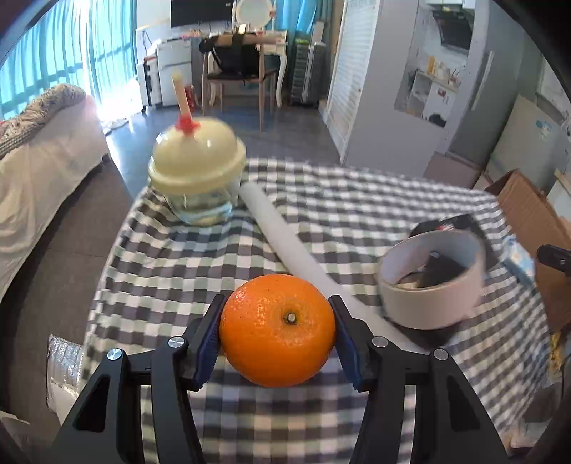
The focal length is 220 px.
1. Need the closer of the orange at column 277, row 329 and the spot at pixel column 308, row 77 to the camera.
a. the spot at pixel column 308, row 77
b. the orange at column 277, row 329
b.
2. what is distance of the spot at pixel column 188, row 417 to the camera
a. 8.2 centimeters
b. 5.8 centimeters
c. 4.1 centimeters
c.
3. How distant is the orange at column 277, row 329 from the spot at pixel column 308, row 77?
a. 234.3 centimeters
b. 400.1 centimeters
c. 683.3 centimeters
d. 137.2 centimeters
a.
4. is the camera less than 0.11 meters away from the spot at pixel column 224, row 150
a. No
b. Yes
a.
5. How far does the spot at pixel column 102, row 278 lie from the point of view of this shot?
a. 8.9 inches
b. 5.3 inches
b.
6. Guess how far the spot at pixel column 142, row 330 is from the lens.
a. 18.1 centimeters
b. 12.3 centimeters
b.
